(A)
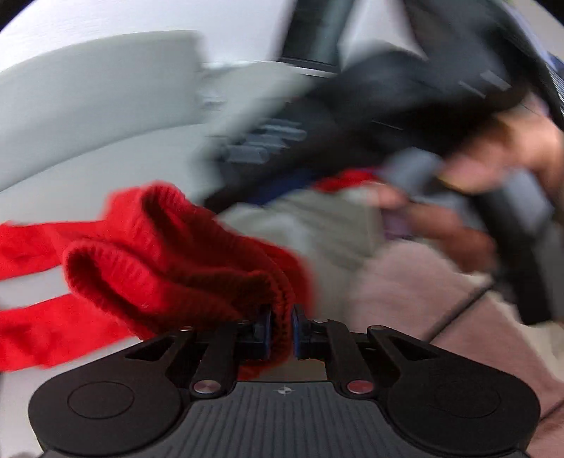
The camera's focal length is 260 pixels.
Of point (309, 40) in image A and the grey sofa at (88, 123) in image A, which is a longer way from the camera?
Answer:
point (309, 40) in image A
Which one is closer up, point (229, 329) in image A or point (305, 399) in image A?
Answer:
point (305, 399) in image A
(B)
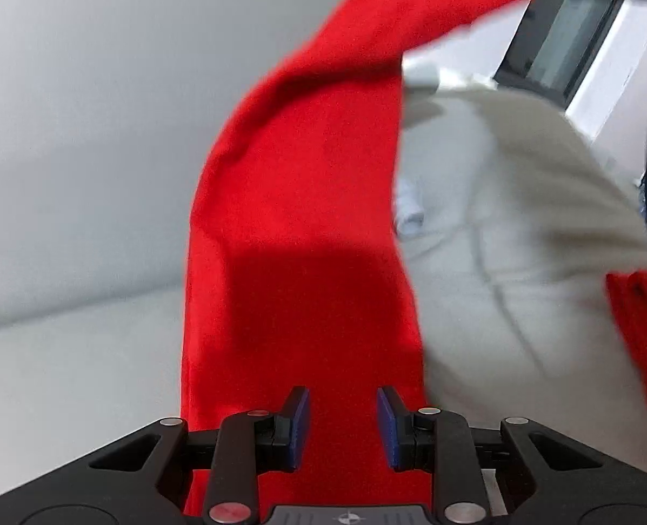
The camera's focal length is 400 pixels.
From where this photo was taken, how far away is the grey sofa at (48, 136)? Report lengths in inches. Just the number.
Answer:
7.7
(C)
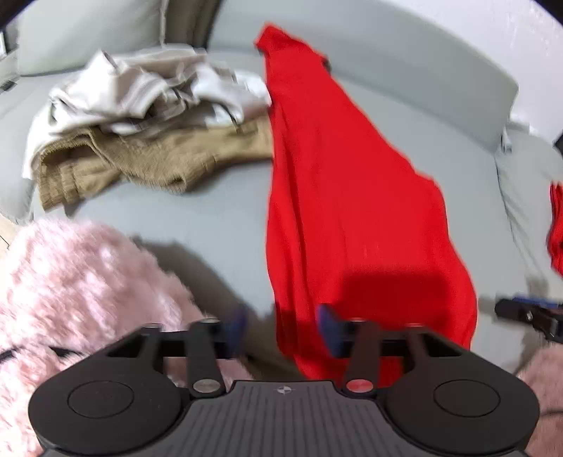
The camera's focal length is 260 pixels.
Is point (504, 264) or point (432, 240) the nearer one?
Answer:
point (432, 240)
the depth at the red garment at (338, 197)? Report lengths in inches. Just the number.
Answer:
10.8
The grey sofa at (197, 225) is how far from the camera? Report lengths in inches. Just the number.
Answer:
9.3
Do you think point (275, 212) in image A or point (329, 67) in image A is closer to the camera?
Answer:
point (275, 212) in image A
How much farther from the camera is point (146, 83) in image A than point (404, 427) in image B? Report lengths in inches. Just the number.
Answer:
13.8
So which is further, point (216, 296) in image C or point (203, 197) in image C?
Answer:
point (203, 197) in image C
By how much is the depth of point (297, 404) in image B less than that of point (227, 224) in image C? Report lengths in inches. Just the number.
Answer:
5.2
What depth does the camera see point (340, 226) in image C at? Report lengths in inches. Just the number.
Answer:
10.0
